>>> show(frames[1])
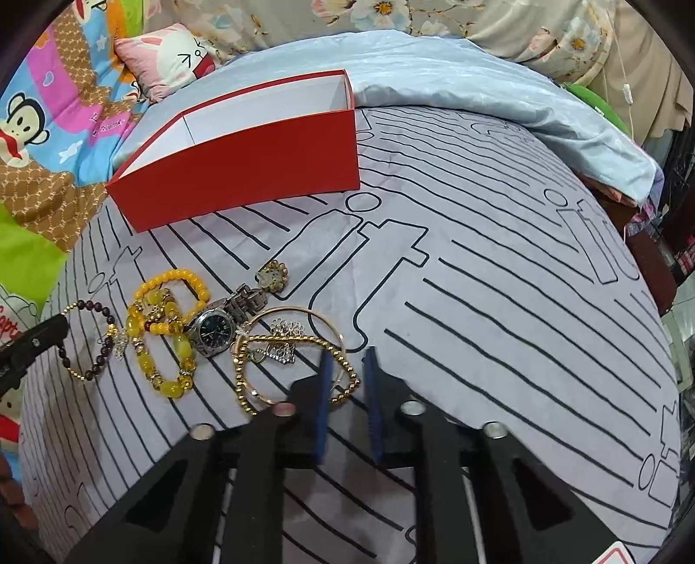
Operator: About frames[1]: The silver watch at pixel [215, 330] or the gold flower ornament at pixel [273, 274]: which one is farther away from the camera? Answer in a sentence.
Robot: The gold flower ornament, it's more distant.
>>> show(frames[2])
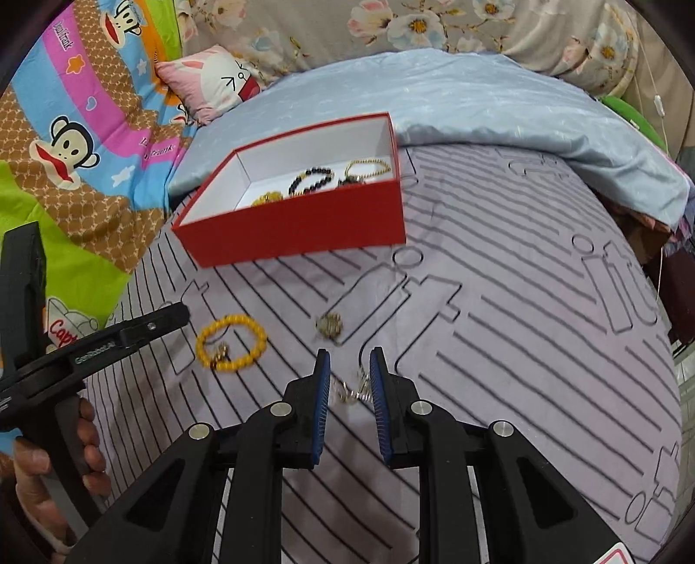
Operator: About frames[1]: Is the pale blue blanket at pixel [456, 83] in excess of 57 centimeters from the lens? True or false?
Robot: False.
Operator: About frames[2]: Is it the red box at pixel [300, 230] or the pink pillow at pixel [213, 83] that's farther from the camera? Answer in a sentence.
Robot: The pink pillow, it's more distant.
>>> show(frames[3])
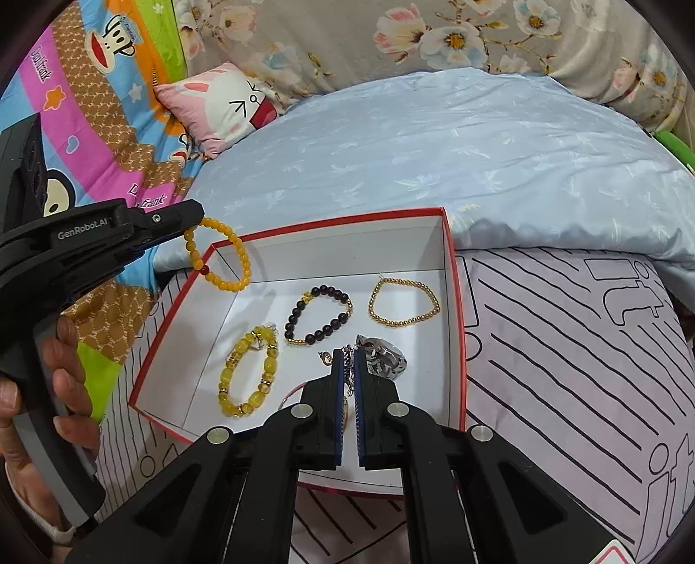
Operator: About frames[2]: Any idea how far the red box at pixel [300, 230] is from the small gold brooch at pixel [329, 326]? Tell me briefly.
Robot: Somewhere around 8.7 centimeters.
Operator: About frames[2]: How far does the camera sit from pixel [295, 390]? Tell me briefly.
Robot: Approximately 9.1 centimeters.
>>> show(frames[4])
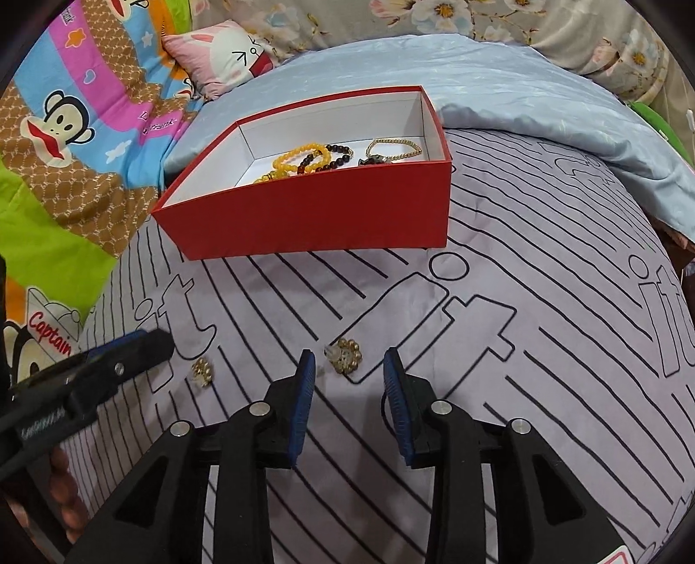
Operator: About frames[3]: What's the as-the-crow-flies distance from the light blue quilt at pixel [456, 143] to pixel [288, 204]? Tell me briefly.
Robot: Around 24.9 centimeters, point to point.
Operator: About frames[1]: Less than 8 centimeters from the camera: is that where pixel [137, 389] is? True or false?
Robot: False.
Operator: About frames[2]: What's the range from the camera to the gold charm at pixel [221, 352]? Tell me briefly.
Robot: About 20.4 centimeters from the camera.
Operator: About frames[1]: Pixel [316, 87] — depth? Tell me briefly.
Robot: 25.8 centimeters from the camera.
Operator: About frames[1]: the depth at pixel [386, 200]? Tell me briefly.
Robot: Roughly 18.8 centimeters.
